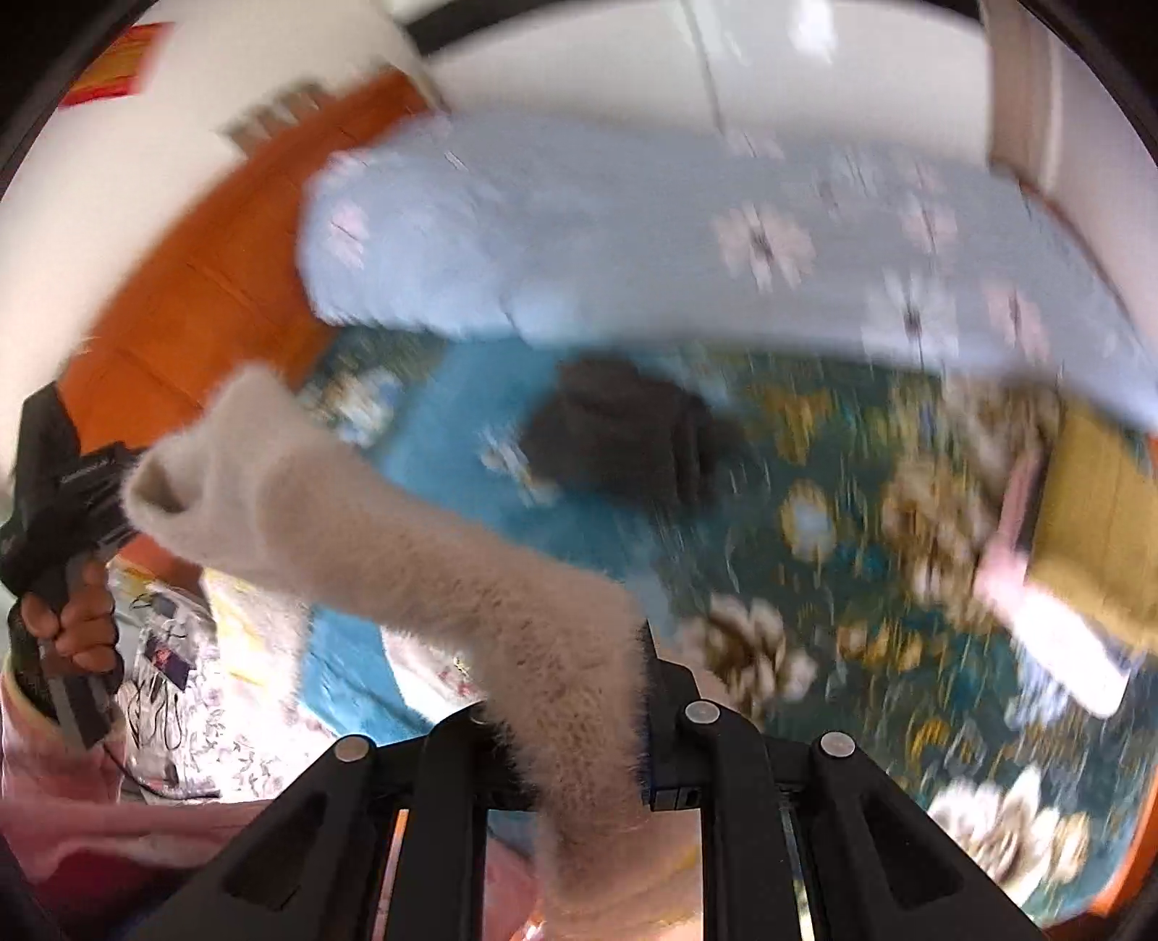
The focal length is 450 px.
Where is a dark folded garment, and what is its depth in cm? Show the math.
Location: (623, 435)
Endpoints: (602, 495), (661, 375)
Span in pixels = √((661 - 602)² + (495 - 375)²) = 134 px
True span ≈ 15.7 cm
Distance = focal length × true span / span in pixels = 450 × 15.7 / 134 = 52.7 cm
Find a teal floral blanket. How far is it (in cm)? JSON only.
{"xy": [833, 551], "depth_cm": 43.9}
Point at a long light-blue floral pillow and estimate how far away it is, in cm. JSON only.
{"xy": [652, 239], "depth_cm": 61.0}
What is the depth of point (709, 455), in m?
0.529
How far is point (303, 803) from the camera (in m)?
0.047
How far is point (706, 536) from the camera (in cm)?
49.1
